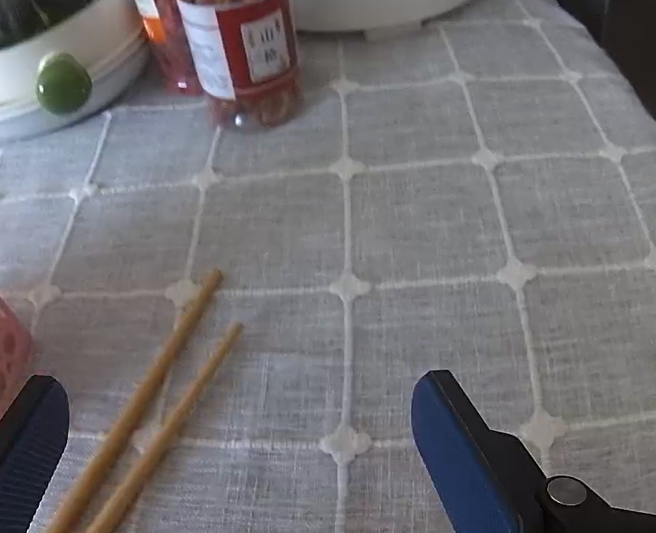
Could you estimate how far pixel 436,308 is from the camera (m)? A rough figure will do. Answer in JSON. Answer: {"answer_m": 0.22}
Find the distance between pixel 425,78 and the camera. (Unit: m) A rough figure will do. Answer in JSON. Answer: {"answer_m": 0.32}
How far would I have to move to get from pixel 546,512 to pixel 501,429 in a straight line (m)? A rough figure will do. Answer in JSON. Answer: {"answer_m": 0.12}
whether pixel 501,429 is farther from the viewer than pixel 409,253
Answer in JSON. Answer: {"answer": false}
